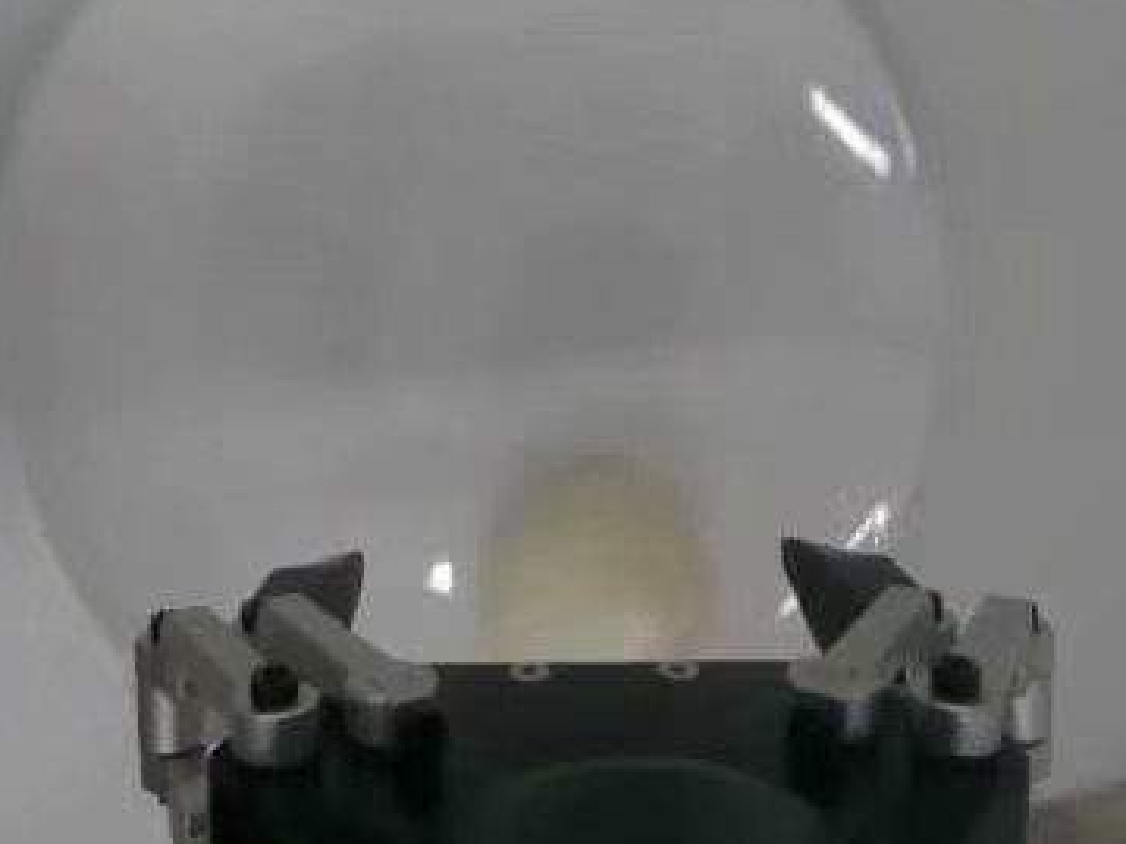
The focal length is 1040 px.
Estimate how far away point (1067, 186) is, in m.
0.421
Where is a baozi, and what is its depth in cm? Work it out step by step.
Location: (594, 556)
Edges: (481, 558), (707, 558)
Size in pixels = 707 − 481 = 226 px
Real size ≈ 7.9 cm
Depth = focal length × real size / size in pixels = 1040 × 7.9 / 226 = 36.4 cm
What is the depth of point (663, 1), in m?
0.351
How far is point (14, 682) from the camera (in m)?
0.302
